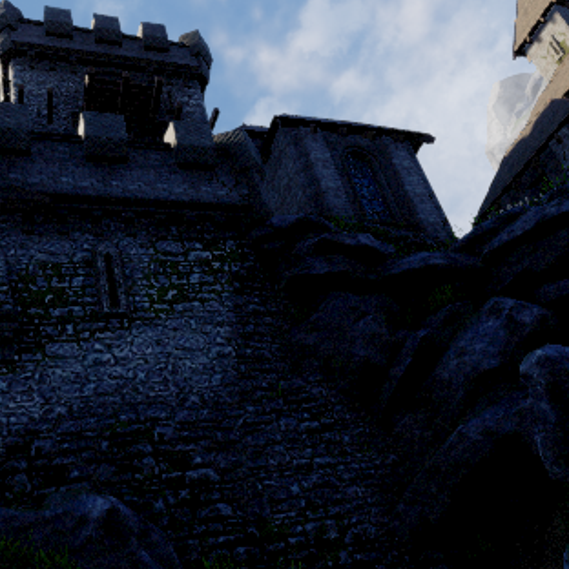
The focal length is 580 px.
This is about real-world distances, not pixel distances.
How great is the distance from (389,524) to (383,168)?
49.1 ft

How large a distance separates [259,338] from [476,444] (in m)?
6.74

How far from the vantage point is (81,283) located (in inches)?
655

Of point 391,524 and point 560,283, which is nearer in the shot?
point 391,524

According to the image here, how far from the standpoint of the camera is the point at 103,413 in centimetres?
1435

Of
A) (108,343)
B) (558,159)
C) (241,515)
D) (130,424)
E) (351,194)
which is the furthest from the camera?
(558,159)

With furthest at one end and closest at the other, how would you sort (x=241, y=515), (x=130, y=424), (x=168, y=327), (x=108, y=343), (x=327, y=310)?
1. (x=327, y=310)
2. (x=168, y=327)
3. (x=108, y=343)
4. (x=130, y=424)
5. (x=241, y=515)

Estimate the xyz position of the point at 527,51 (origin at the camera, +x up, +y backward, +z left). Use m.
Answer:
(15.69, -45.50, -16.73)

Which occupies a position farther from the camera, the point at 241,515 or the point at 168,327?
the point at 168,327

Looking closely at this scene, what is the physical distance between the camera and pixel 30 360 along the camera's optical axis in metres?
14.6

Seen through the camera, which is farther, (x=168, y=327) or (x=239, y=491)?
(x=168, y=327)

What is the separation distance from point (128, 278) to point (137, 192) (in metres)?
3.23

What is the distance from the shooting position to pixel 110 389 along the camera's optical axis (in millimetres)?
14838

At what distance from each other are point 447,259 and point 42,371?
12.2 meters

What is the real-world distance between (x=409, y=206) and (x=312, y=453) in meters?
12.2

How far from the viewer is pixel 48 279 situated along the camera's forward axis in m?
16.3

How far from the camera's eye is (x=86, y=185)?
1852 centimetres

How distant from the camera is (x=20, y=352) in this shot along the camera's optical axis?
14615mm

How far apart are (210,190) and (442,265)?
7.92 meters

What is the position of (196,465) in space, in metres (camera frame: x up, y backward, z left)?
(-4.47, -13.69, 2.18)

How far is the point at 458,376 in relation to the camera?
15.4 m

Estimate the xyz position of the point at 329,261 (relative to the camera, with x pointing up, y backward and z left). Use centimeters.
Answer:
(60, -1867, -133)

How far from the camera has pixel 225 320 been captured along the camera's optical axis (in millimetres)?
17573
